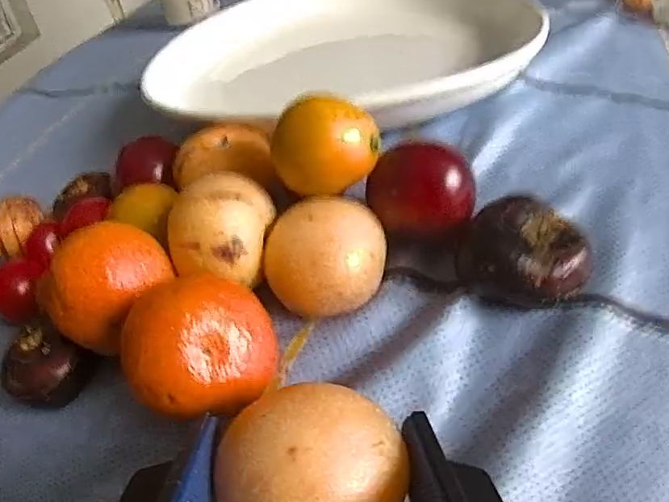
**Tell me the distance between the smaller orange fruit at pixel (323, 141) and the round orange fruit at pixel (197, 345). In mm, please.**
About 77 millimeters apart.

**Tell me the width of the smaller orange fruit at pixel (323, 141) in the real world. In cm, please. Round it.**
Just about 4 centimeters.

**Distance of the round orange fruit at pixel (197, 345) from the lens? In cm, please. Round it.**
13 centimeters or so.

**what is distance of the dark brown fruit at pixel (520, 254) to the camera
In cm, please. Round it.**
Close to 15 centimeters.

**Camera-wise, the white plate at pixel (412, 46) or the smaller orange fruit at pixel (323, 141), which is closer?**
The smaller orange fruit is closer.

